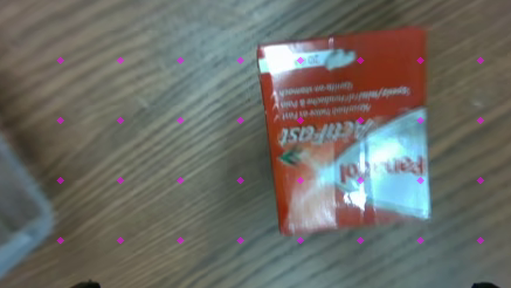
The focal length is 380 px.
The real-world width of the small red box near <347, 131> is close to 6.8cm.
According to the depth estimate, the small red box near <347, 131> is 16.3cm from the camera.
